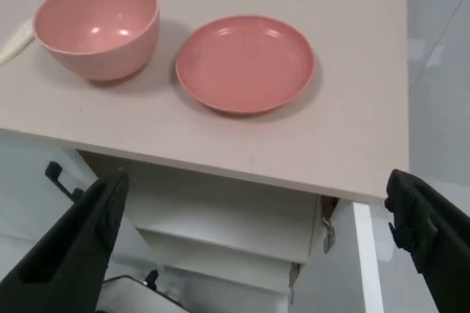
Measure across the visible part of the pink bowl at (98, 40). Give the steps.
Physical size ~ 12.8 cm
Opposite edges: (38, 40), (156, 40)
Size in the image = 156 - 38 = 118 px
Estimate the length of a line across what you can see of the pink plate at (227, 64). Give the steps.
Physical size ~ 16.1 cm
Opposite edges: (176, 64), (313, 64)
Size in the image = 313 - 176 = 137 px
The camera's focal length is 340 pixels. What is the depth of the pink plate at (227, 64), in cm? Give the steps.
Distance from the camera = focal length * physical size / size in the image = 340 * 16.1 / 137 = 40.0 cm
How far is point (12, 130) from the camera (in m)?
0.386
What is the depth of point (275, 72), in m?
0.398
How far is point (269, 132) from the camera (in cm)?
36.1
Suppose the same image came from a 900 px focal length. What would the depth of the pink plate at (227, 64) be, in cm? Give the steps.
Distance from the camera = focal length * physical size / size in the image = 900 * 16.1 / 137 = 105.8 cm
